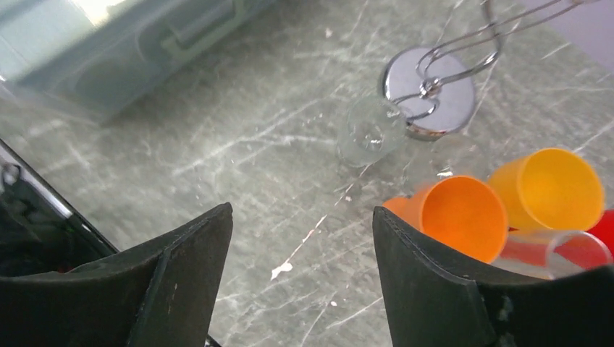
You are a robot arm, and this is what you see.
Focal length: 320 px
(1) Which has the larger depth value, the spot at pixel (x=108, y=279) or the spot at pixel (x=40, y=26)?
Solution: the spot at pixel (x=40, y=26)
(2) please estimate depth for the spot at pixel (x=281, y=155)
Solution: about 17.7 inches
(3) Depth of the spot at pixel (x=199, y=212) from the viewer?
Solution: about 16.9 inches
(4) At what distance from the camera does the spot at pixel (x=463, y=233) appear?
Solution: about 12.7 inches
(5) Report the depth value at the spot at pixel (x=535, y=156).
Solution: about 12.1 inches
